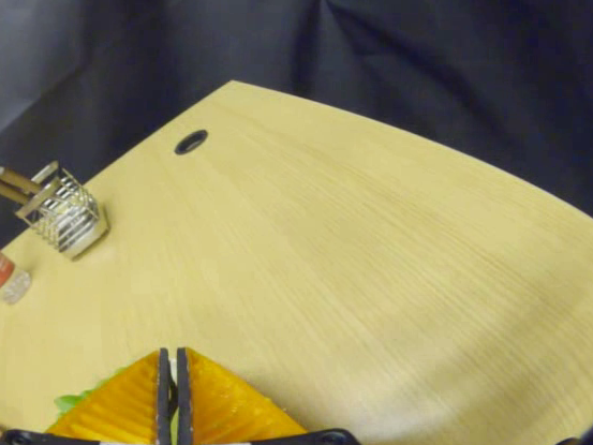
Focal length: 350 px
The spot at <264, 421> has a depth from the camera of 91 mm.
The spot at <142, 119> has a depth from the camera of 665 mm.
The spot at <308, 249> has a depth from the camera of 248 mm.
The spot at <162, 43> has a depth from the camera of 603 mm.
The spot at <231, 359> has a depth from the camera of 200 mm.
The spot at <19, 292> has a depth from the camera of 350 mm.
